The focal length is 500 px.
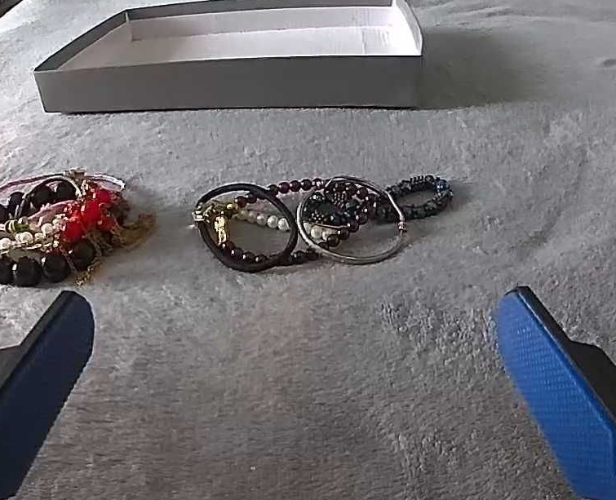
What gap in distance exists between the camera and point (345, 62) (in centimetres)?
30.3

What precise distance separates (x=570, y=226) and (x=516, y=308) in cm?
14.1

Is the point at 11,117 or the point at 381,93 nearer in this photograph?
the point at 381,93

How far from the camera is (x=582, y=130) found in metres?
0.290

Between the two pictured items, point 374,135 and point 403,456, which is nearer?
point 403,456

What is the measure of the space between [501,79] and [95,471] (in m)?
0.371

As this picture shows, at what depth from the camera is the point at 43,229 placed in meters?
0.214

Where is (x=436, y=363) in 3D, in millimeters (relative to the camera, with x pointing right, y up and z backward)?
(45, -41, -170)

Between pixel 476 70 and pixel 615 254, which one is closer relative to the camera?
pixel 615 254

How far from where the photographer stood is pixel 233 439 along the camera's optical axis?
150mm

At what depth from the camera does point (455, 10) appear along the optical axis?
528 mm

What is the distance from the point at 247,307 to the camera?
0.646 ft

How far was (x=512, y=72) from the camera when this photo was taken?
36.9 cm

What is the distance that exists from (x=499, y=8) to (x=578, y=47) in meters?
0.157

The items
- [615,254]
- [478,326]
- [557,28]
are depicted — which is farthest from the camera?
[557,28]

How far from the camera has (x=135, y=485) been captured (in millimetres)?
135

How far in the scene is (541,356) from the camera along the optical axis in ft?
0.307

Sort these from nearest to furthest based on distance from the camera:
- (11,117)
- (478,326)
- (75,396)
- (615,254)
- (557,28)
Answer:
(75,396)
(478,326)
(615,254)
(11,117)
(557,28)

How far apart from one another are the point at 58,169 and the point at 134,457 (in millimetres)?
212

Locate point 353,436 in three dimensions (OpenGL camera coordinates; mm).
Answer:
(15, -60, -151)

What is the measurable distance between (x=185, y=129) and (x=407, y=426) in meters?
0.241

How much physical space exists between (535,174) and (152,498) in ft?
0.792

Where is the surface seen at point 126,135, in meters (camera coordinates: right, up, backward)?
(-0.123, 0.074, -0.318)
